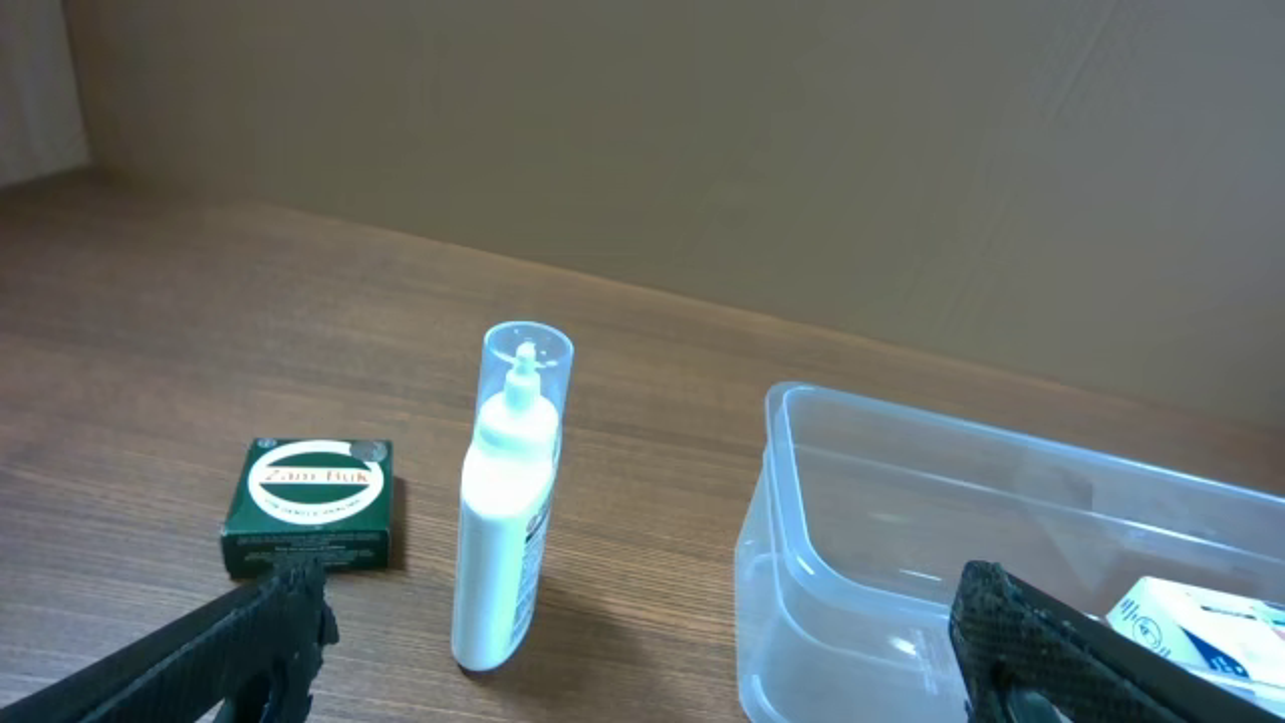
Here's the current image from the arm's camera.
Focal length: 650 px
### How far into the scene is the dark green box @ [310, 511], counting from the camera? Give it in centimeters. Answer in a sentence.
Measured from the camera, the dark green box @ [310, 511] is 27.6 cm away.

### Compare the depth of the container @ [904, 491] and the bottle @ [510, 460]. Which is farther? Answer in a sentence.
Between the bottle @ [510, 460] and the container @ [904, 491], the one that lies farther from the camera is the container.

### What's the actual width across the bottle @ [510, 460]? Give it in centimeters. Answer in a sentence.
The bottle @ [510, 460] has a width of 2.9 cm.

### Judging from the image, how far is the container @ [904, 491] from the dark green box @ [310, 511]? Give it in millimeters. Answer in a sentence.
The Euclidean distance from the container @ [904, 491] to the dark green box @ [310, 511] measures 279 mm.

